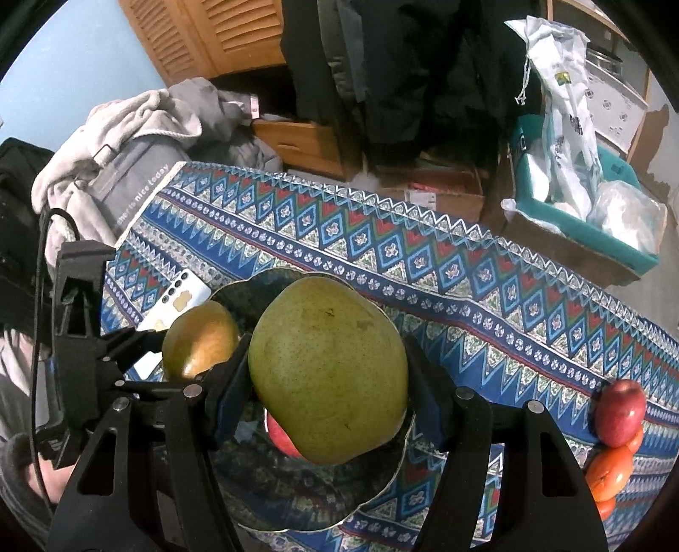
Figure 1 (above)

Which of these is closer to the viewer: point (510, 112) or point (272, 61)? point (510, 112)
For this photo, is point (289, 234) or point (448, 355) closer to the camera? point (448, 355)
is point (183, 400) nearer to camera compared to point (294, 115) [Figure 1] yes
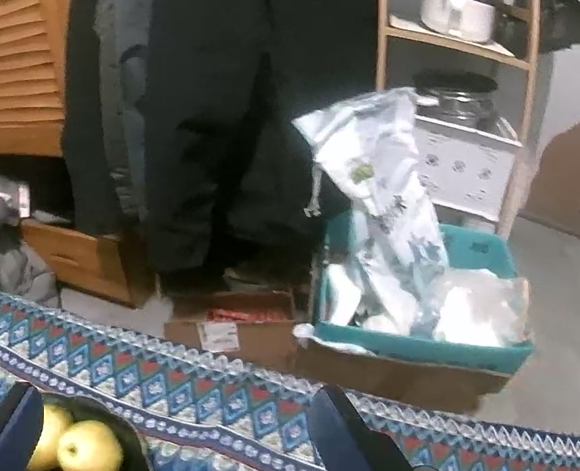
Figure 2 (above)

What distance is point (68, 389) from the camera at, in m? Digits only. 0.423
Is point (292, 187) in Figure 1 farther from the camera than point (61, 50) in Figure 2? no
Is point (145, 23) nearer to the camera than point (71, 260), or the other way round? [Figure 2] point (145, 23)
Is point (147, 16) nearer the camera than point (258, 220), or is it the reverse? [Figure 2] point (147, 16)
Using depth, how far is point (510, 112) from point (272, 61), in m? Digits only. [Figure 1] 0.564
